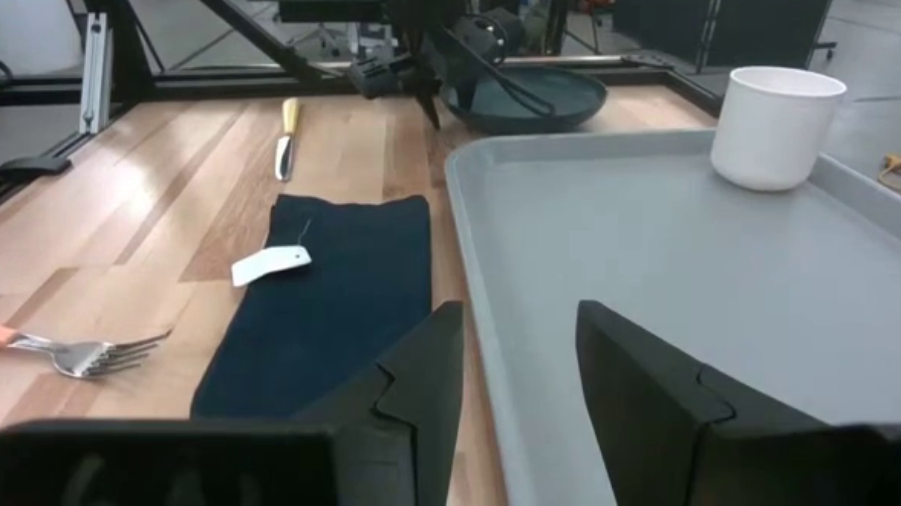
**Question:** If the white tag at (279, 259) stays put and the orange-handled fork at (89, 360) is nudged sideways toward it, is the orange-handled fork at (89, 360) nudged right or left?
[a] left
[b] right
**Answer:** [b] right

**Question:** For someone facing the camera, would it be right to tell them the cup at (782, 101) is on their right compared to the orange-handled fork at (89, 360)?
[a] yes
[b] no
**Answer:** [b] no

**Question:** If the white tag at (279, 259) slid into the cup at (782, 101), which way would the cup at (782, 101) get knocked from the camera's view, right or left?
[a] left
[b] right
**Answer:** [b] right

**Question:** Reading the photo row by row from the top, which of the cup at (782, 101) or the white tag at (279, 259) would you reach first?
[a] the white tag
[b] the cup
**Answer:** [b] the cup

